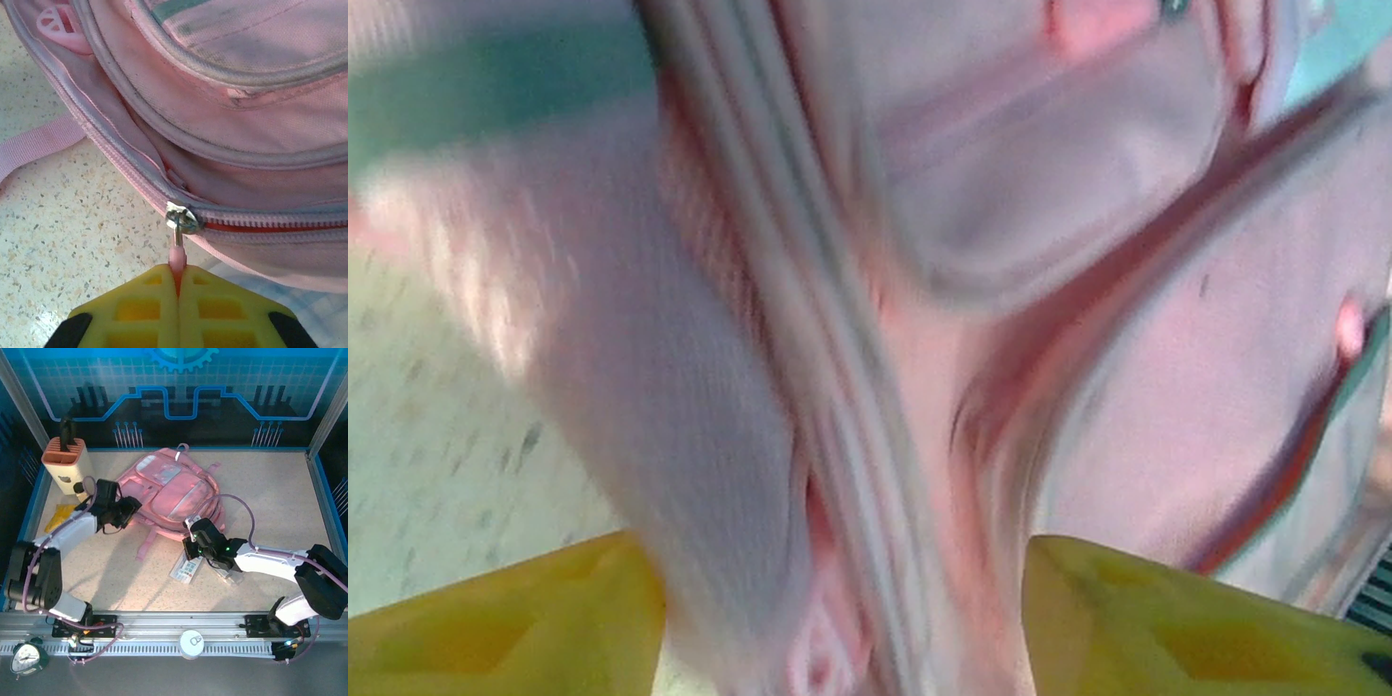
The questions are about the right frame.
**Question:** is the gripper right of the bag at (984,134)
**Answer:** No

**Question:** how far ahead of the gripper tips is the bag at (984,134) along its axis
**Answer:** Around 0.068 m

